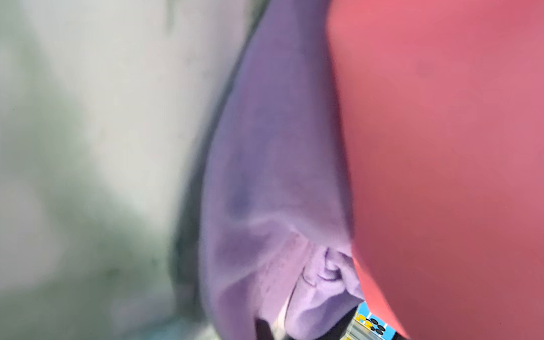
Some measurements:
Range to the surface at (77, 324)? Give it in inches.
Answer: About 2 in.
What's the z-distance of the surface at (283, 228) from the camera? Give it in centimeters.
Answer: Roughly 8 cm from the viewpoint.
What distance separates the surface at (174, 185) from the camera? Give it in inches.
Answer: That's 2 in.
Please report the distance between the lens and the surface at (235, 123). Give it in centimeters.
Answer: The depth is 6 cm.
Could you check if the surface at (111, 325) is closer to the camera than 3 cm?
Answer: no
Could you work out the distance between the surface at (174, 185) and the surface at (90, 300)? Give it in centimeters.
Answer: Close to 2 cm.
